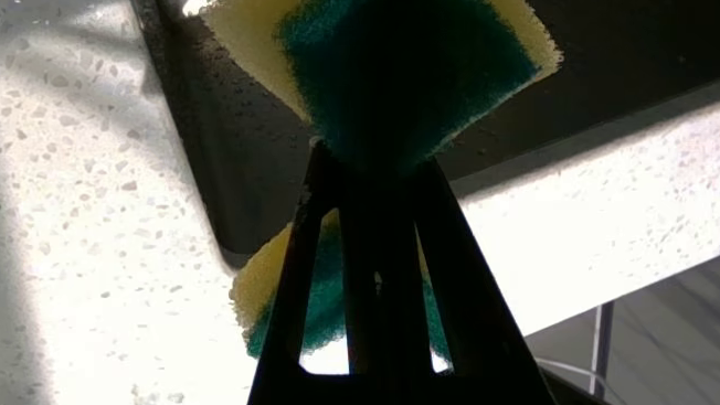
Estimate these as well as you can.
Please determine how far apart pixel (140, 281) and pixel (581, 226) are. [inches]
About 7.4 inches, straight-line.
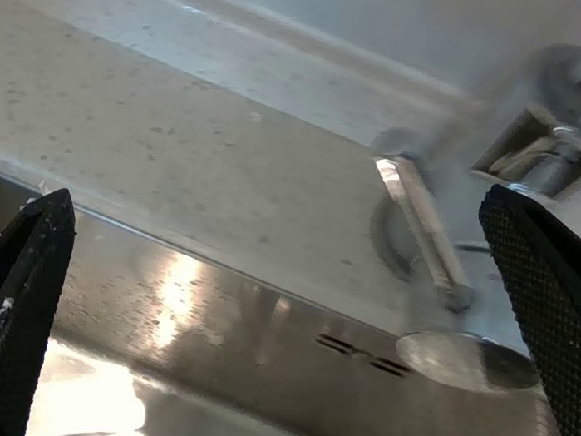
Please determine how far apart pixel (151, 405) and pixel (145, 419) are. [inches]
About 0.5 inches, straight-line.
